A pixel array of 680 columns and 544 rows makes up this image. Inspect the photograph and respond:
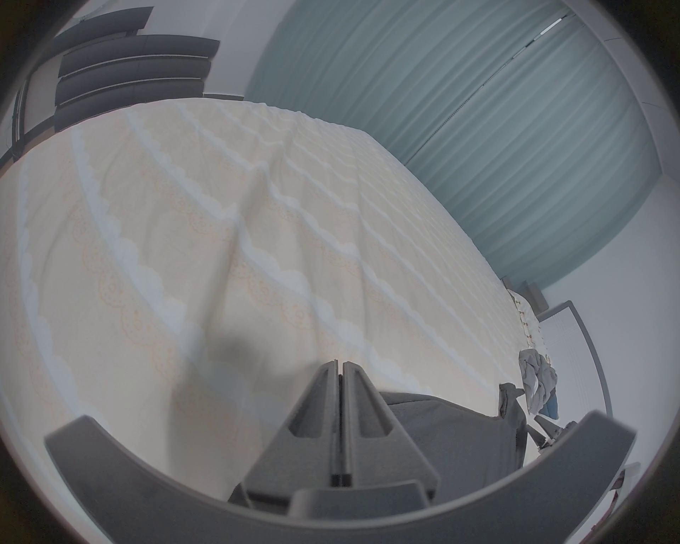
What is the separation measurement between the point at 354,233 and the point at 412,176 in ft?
2.927

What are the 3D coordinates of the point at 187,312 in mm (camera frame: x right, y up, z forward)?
(-85, -22, 83)

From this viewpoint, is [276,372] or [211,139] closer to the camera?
[276,372]

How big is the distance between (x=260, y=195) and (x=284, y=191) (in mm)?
33

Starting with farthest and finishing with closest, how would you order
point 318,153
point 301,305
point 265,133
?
point 318,153
point 265,133
point 301,305

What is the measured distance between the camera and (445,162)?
3.540 feet

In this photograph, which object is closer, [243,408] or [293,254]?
[243,408]

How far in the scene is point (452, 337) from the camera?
0.757 ft

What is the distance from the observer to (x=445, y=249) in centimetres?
42.9

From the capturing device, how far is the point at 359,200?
277 mm

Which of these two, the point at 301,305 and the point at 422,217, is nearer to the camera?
the point at 301,305

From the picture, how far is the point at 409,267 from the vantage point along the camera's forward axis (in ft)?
0.837

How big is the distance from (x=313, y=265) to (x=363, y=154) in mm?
507

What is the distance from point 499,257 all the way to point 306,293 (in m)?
1.789

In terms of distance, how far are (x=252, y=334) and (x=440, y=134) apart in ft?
5.037

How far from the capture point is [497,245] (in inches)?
47.76

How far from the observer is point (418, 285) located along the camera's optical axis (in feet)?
0.796

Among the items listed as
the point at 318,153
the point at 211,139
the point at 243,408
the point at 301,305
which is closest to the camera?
the point at 243,408

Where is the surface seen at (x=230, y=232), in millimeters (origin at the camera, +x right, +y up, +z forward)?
(-81, 30, 122)

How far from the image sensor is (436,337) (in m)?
0.206

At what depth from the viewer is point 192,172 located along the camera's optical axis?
131 mm

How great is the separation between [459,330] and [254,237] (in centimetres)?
30.9

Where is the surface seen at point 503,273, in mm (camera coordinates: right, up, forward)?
(1477, -9, 1306)
